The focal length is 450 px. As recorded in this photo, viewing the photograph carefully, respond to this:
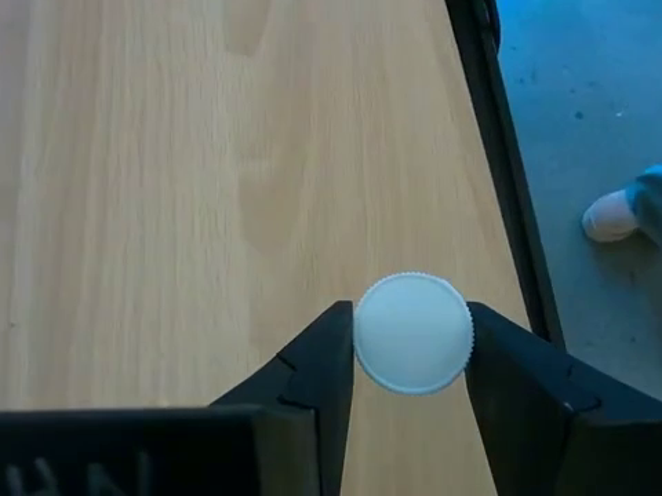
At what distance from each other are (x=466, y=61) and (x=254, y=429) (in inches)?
9.73

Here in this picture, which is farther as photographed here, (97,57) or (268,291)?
(97,57)

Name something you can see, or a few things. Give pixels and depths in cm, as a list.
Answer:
- bottle [414, 332]: 9.4 cm

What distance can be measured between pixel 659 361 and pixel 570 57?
0.845 m

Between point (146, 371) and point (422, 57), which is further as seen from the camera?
point (422, 57)

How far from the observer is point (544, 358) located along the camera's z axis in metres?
0.073

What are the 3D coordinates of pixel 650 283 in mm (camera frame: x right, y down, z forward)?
(750, 82, 982)

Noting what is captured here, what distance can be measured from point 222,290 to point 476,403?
0.115 metres

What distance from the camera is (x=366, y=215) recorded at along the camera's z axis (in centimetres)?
18.3

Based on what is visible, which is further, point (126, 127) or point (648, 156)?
point (648, 156)

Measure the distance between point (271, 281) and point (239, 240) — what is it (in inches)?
0.87

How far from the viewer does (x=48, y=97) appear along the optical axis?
0.214m

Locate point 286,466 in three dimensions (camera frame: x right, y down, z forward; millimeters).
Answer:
(-5, 24, 49)

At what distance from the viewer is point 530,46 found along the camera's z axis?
4.023 feet

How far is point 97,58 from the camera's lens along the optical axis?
21.8 cm

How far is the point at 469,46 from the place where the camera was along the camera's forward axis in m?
0.244

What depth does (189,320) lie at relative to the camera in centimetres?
17.7

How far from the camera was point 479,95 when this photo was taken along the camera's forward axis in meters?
0.233
